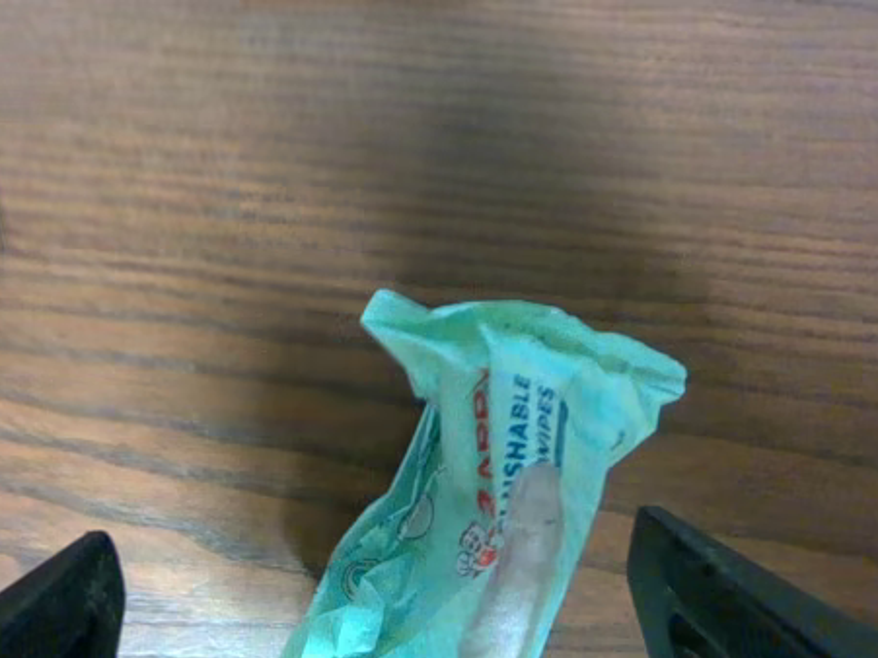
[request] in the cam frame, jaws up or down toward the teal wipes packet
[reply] Should be down.
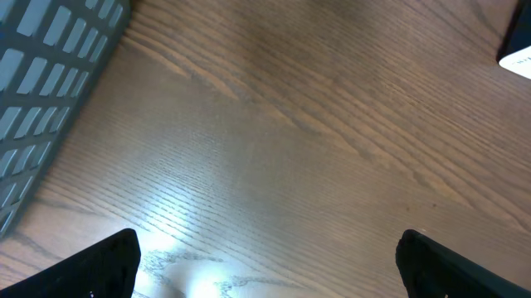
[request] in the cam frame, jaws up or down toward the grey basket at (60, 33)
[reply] Should be up.
